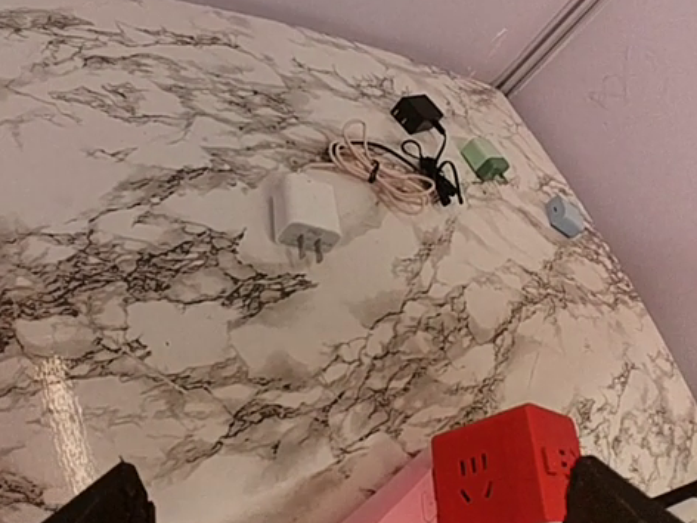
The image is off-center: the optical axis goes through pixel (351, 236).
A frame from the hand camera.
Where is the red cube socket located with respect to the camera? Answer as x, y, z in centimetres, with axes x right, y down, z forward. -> (6.9, 10.6, 20.7)
